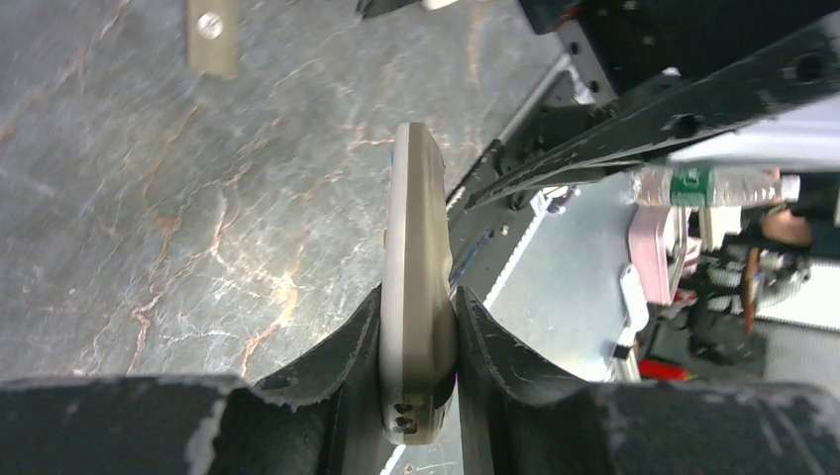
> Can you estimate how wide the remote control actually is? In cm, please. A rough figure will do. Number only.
2
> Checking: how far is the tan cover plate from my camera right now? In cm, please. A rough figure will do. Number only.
23
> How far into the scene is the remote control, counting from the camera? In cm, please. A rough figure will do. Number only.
15
